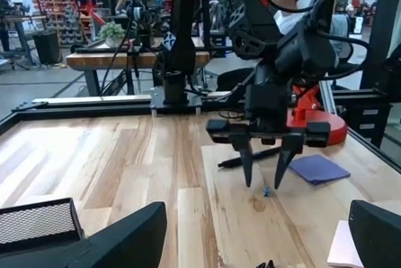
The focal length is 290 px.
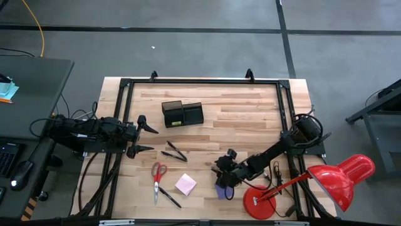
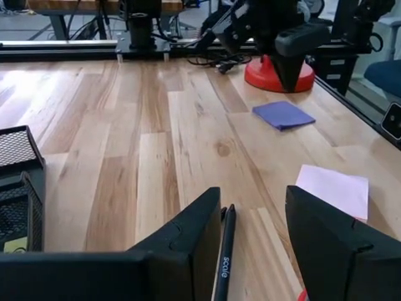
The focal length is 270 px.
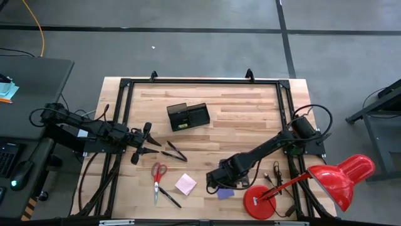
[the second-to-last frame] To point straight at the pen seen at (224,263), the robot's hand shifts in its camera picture down.
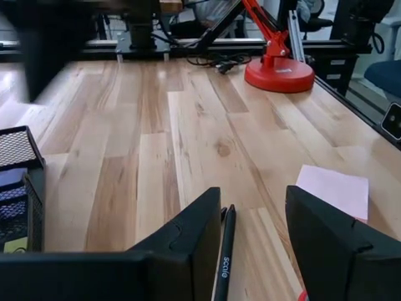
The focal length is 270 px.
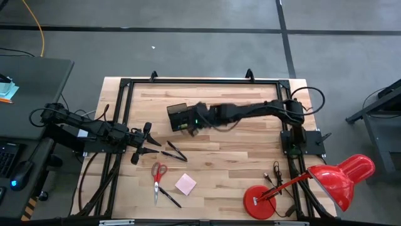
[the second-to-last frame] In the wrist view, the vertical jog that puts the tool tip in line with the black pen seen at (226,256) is 112 millimeters down.
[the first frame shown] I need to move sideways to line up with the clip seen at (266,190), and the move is 33 millimeters right.
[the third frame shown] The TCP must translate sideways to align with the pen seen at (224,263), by 17 millimeters left.
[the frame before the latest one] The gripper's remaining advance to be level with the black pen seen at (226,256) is 97 millimeters.
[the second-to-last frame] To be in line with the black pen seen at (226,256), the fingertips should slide 15 millimeters left.
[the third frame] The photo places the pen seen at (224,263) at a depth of 233 millimeters.
